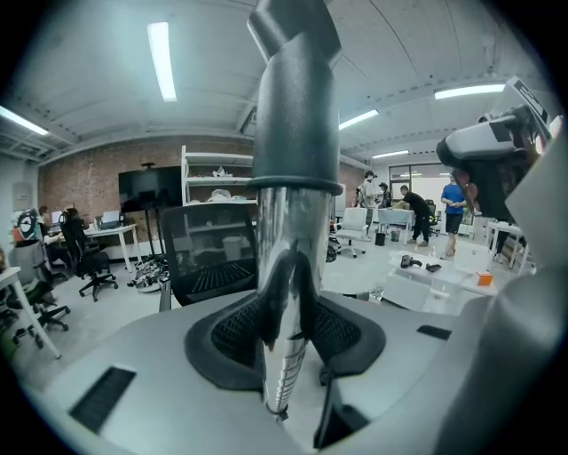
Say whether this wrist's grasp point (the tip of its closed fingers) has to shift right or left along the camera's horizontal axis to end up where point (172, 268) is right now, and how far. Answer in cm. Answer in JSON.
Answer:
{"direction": "left", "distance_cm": 53.2}

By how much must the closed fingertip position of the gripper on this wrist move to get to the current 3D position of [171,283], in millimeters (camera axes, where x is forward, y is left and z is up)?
(388, 529, -212)

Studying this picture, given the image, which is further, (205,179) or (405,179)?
(405,179)

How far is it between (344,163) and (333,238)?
3811mm

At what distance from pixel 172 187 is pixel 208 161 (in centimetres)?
90.6

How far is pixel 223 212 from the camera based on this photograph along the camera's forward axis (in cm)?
76.8

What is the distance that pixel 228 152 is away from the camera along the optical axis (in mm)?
2948

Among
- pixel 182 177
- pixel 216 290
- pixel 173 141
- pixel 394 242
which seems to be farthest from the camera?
pixel 394 242

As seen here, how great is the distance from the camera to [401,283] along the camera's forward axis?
42.19 inches

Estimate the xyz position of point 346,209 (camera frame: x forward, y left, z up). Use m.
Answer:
(2.818, -1.406, 0.380)

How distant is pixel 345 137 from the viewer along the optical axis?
3724mm

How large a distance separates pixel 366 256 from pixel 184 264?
2923 millimetres

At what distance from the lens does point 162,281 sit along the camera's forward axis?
52.71 inches

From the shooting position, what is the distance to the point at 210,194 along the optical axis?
9.343 ft

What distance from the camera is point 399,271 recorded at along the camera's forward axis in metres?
1.143

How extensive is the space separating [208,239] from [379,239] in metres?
3.896

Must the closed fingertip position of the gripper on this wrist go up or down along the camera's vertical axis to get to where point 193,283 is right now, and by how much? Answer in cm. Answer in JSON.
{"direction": "down", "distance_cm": 23.0}

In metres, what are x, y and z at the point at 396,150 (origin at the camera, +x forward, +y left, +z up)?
(4.067, -4.558, 3.057)

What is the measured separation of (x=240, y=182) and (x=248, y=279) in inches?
102.27

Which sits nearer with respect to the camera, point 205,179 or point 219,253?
point 219,253

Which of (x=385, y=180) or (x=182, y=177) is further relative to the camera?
(x=385, y=180)

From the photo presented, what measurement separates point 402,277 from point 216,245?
1.697m

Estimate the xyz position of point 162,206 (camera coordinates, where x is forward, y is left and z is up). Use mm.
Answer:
(2059, 2291, 377)

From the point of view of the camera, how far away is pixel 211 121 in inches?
99.96

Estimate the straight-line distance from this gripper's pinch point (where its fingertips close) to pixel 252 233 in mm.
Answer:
742

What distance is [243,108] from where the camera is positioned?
2.304 metres

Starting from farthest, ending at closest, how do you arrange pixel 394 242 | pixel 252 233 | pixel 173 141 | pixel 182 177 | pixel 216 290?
pixel 394 242 > pixel 173 141 > pixel 182 177 > pixel 252 233 > pixel 216 290
